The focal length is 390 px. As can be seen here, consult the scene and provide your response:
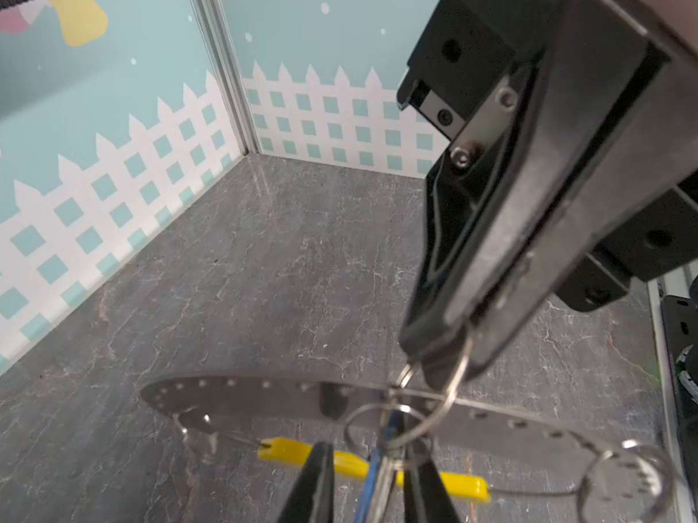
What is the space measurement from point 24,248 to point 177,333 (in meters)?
0.23

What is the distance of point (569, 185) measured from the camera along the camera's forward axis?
75 millimetres

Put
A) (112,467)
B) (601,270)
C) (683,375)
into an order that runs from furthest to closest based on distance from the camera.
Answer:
1. (112,467)
2. (683,375)
3. (601,270)

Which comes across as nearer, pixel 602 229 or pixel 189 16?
pixel 602 229

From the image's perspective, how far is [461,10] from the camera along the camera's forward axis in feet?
0.35

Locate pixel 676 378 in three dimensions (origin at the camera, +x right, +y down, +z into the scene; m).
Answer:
(0.321, 0.106, 0.367)

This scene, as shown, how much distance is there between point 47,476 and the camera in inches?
15.69

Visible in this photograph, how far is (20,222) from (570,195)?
2.109ft

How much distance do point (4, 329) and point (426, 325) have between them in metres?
0.65

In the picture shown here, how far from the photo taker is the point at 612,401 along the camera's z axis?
0.37m

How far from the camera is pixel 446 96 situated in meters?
0.12

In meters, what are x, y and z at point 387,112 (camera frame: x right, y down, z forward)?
(0.070, -0.247, 0.670)

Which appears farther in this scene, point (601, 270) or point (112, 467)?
point (112, 467)

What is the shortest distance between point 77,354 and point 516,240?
57.5cm

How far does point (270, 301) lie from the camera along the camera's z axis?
1.693ft

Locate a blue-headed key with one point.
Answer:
(362, 513)

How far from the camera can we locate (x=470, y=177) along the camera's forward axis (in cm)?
11.2

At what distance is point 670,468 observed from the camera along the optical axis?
0.32 m
